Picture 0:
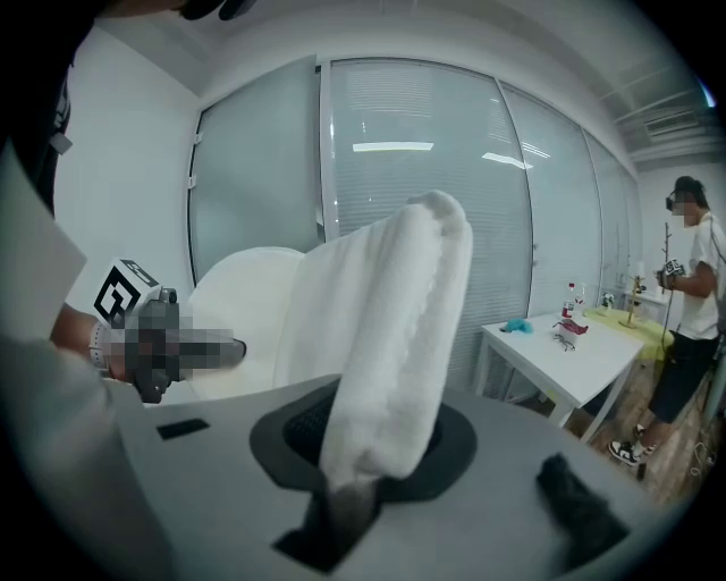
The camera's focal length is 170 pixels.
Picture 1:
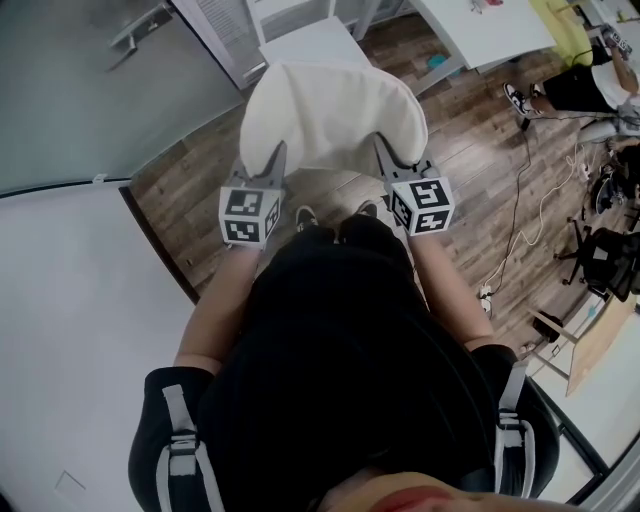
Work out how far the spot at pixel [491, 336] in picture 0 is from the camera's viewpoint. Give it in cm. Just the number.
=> 72.4
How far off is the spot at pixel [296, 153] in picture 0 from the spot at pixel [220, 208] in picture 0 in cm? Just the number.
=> 51.7
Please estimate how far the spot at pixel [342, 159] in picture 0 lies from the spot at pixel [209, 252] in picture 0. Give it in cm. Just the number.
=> 89.1
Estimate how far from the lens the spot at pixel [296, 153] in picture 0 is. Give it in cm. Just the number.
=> 62.9
